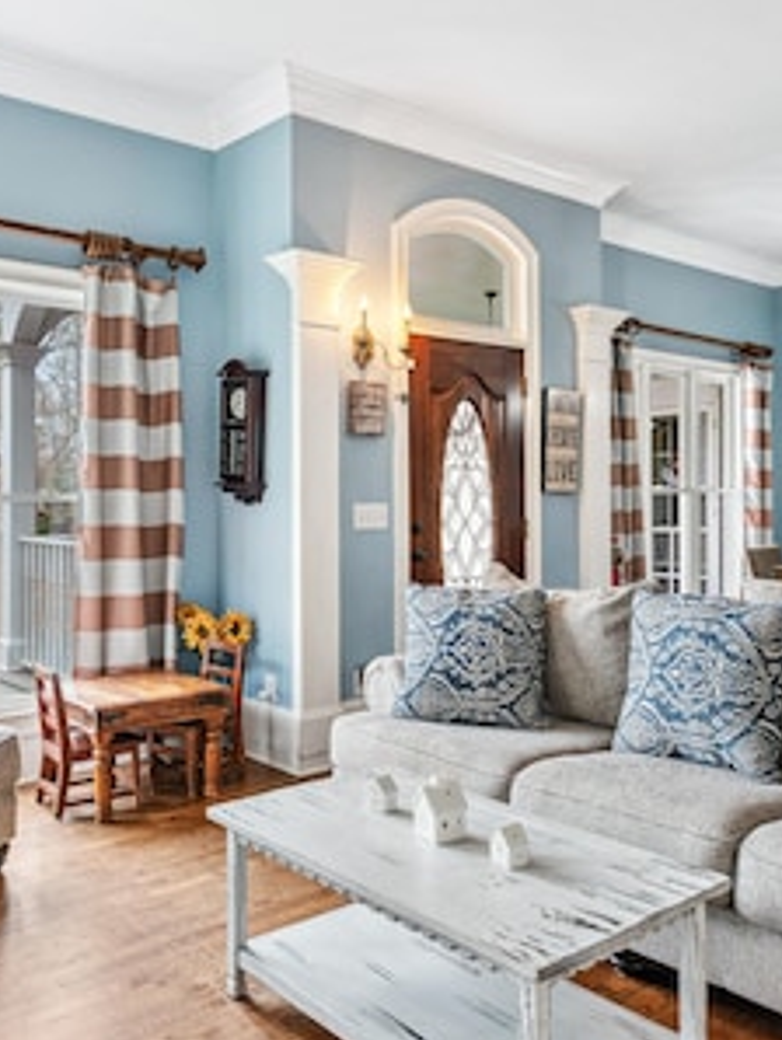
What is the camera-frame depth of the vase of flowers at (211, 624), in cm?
445.3
